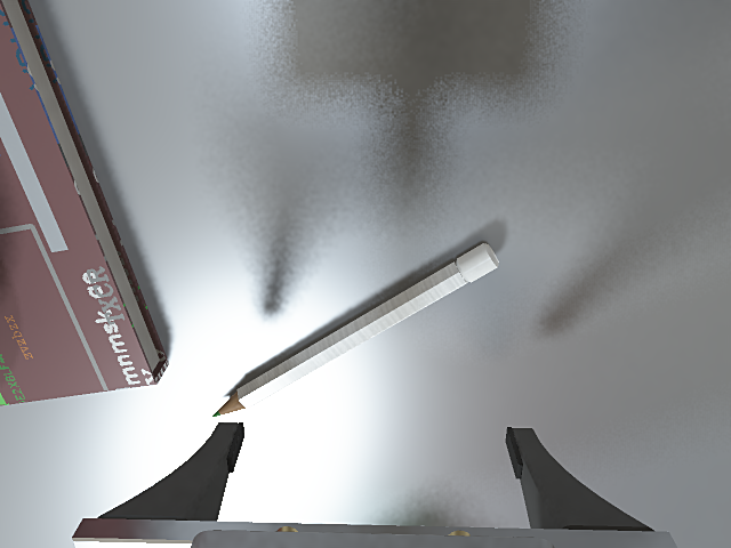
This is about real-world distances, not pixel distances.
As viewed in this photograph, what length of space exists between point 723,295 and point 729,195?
0.03m

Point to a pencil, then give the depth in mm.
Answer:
[364,328], 174 mm

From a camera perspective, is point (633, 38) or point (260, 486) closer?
point (633, 38)

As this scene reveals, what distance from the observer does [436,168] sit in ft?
0.53

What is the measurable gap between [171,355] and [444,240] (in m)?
0.09

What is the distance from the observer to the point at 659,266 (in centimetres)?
17.0

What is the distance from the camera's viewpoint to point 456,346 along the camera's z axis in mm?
184

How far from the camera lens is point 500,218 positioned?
0.17 m

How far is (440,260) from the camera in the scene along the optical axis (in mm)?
172

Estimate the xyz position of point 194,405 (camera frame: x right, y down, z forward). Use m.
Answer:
(-0.056, 0.043, 0.198)

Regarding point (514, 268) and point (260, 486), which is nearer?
point (514, 268)

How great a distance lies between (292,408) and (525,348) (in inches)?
3.00

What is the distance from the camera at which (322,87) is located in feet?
0.50

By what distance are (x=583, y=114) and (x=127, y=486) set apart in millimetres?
191

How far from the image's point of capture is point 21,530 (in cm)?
22.7

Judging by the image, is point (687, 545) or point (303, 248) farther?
point (687, 545)

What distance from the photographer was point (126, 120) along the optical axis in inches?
6.23

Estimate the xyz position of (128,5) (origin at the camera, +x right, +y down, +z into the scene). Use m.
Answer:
(-0.057, -0.065, 0.146)
